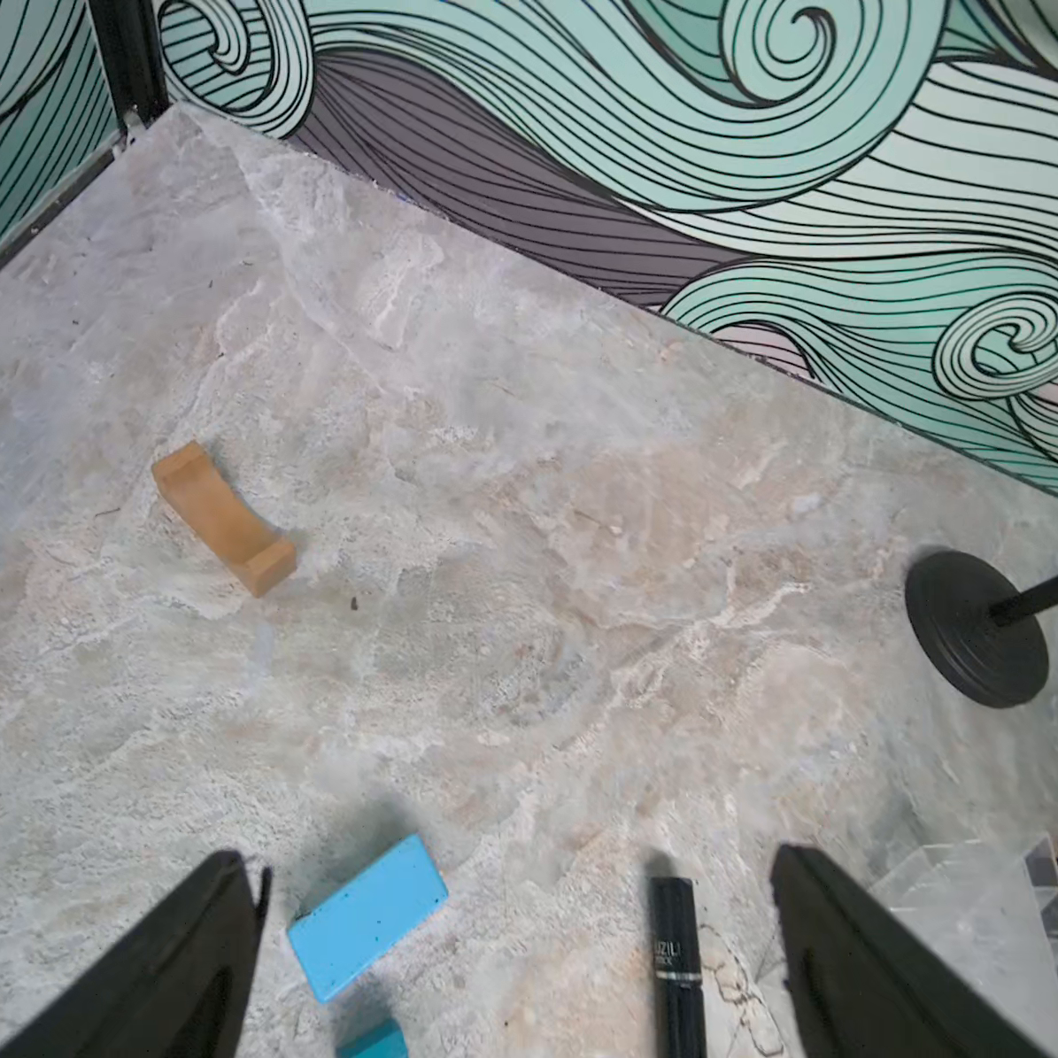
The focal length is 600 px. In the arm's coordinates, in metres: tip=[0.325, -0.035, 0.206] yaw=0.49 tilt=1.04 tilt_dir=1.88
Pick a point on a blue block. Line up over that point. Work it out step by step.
Blue block: at (340, 938)
Spot straight below the gripper: (391, 906)
Error right in the picture ~ -0.018 m
Error up in the picture ~ -0.010 m
Picture right, in the arm's axes = (cos(yaw), sin(yaw)) = (cos(0.49), sin(0.49)) = (0.882, 0.471)
Picture up, in the arm's axes = (-sin(yaw), cos(yaw)) = (-0.471, 0.882)
Move = error right * picture right + error up * picture up = -0.018 * (0.882, 0.471) + (-0.010) * (-0.471, 0.882) = (-0.011, -0.017) m
Goal = tip + move = (0.325, -0.035) + (-0.011, -0.017) = (0.314, -0.052) m
Distance to move = sqrt((-0.011)**2 + (-0.017)**2) = 0.02025 m
Lined up before the move (within 0.02 m)? 0.02025 >= 0.02, so no
